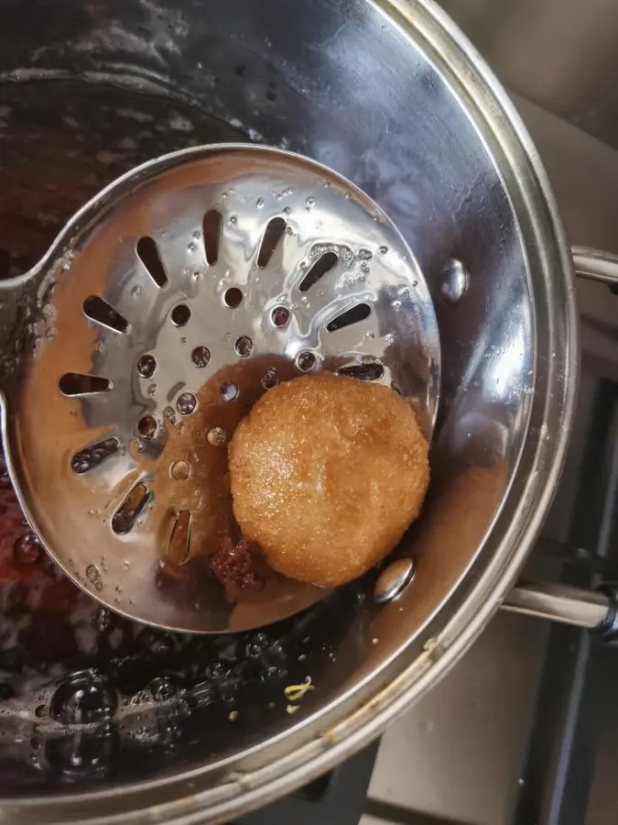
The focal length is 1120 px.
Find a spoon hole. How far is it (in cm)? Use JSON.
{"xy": [180, 539], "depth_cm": 28.1}
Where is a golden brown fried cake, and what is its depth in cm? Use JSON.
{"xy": [328, 476], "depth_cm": 25.8}
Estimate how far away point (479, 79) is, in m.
0.25
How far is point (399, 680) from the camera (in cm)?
23.2
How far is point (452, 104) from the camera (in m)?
0.26
